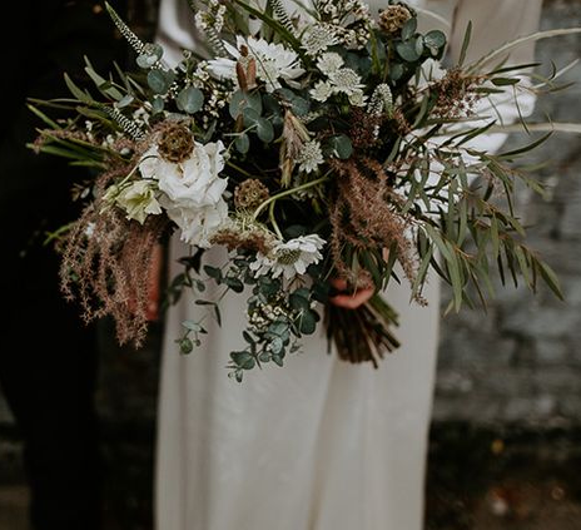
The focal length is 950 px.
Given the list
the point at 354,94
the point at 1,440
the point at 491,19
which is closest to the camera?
the point at 354,94

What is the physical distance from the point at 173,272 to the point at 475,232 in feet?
3.10

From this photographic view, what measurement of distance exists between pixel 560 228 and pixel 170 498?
4.42ft

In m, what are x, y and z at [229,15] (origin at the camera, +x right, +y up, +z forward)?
(-0.10, 0.41, 1.53)

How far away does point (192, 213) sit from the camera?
142cm

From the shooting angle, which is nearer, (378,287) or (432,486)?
(378,287)

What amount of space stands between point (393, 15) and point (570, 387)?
199 cm

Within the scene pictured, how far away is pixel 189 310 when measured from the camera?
2147 millimetres

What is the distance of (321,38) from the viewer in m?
1.43

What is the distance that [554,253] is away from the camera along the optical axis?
112 inches

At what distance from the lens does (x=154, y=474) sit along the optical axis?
306 cm

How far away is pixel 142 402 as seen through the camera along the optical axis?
120 inches

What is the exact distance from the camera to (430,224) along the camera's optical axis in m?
1.50

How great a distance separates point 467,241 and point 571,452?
918 mm

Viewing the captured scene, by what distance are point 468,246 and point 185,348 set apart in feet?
5.20

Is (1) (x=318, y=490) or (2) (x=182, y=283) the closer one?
(2) (x=182, y=283)

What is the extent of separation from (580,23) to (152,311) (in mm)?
1357

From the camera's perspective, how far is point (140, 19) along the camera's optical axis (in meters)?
2.44

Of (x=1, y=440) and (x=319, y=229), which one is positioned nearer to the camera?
(x=319, y=229)

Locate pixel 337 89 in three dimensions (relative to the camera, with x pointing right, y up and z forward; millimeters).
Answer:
(70, 261, 1402)

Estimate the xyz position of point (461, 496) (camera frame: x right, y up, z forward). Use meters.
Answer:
(0.56, -0.75, 3.17)

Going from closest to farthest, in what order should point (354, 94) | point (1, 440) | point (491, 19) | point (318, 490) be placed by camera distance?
point (354, 94)
point (491, 19)
point (318, 490)
point (1, 440)

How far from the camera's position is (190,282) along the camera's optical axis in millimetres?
1789
